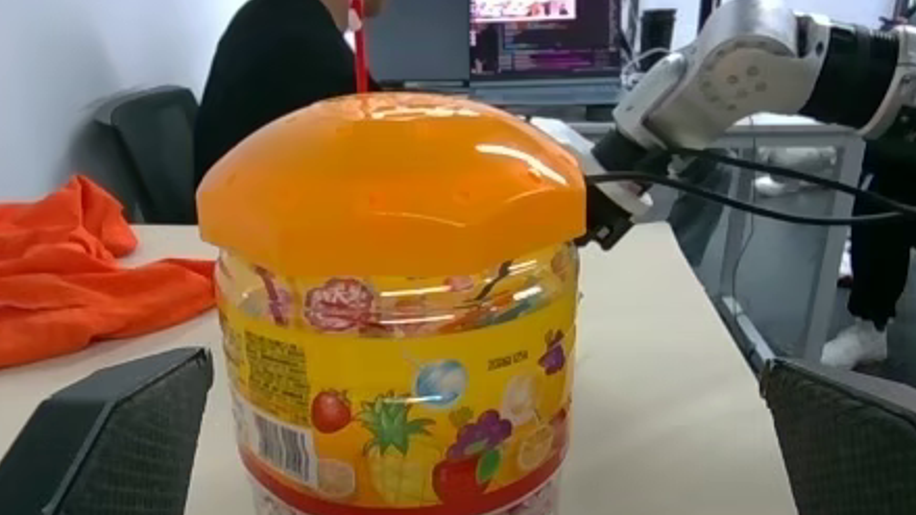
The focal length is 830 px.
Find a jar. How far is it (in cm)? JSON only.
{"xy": [391, 230], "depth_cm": 24.6}
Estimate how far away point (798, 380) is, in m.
0.097
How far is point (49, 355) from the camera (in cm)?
60.7
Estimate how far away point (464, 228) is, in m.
0.248
